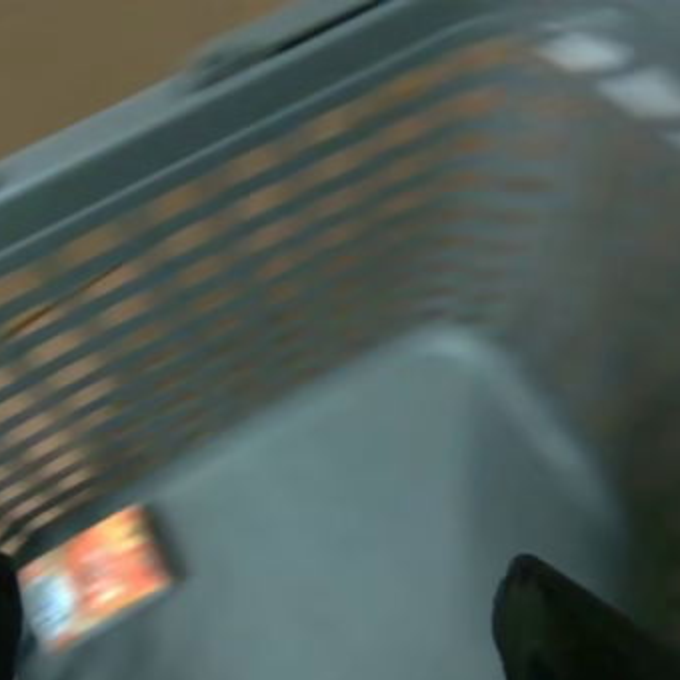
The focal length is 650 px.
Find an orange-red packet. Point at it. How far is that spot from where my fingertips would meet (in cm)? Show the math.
Where the fingertips would meet: at (248, 591), depth: about 9.5 cm
Orange-red packet: at (101, 573), depth: about 37.0 cm
Ahead = object depth - fingertip depth = 37.0 - 9.5 = 27.5 cm
Right of the fingertips: about -8.7 cm
Down from the fingertips: about 8.7 cm
Straight-line distance = sqrt(ahead^2 + right^2 + down^2) = sqrt(27.5^2 + (-8.7)^2 + 8.7^2) = 30.1 cm
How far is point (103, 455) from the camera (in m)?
0.373
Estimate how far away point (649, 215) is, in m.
0.276
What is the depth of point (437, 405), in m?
0.424
